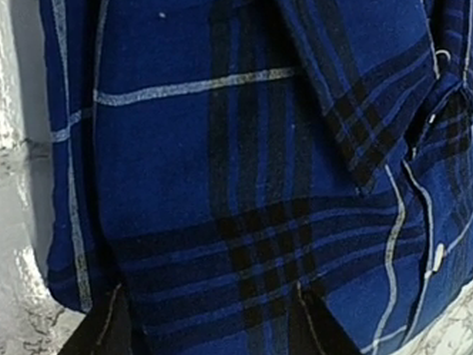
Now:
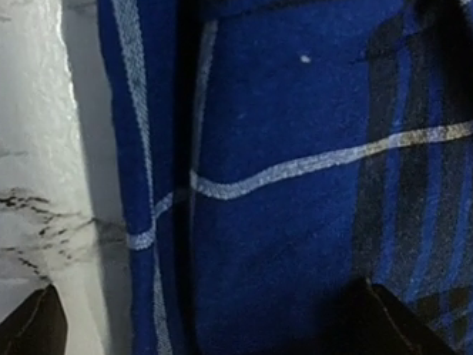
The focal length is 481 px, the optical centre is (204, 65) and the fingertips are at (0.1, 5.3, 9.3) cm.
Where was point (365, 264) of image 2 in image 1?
[218, 169]
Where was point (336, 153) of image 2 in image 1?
[190, 84]
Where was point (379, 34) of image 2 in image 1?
[217, 7]
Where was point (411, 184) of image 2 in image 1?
[246, 110]
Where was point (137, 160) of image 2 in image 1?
[59, 77]
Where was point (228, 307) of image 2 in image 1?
[122, 196]
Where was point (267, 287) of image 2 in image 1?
[149, 183]
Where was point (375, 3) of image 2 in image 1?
out of view
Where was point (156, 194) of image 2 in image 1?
[70, 107]
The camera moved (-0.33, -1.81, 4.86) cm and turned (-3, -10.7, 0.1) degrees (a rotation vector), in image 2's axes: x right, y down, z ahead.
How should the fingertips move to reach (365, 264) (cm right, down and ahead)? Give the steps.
Same point in image 1: (218, 169)
Lens distortion: too large to triangulate
Estimated depth ≈ 8.9 cm
Right of the camera ≈ 3.3 cm
Down from the camera ≈ 4.1 cm
From the fingertips = (right, down, depth) - fingertips = (3.3, 4.1, 8.9) - (0.1, 5.3, 9.3) = (3.2, -1.2, -0.4) cm
Between the fingers? maybe
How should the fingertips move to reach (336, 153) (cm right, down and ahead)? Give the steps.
Same point in image 1: (190, 84)
Lens distortion: small
Corrected for the turn = (190, 84) rotated by (3, 10.7, -0.1) degrees = (280, 59)
Parallax in y = 59 - 153 = -94 px
Pixels from centre = 59 - 65 = -6 px
Depth = (focal length · move down - pixels from centre · move ahead) / parallax = (481 · (-1.81) - (-6) · 4.86) / (-94) = (-870.61 - (-29.16)) / (-94) = -841.45 / (-94) = 9.0 cm
Right of the camera ≈ 2.6 cm
Down from the camera ≈ 1.7 cm
From the fingertips = (right, down, depth) - fingertips = (2.6, 1.7, 9.0) - (0.1, 5.3, 9.3) = (2.5, -3.6, -0.3) cm
Between the fingers? no
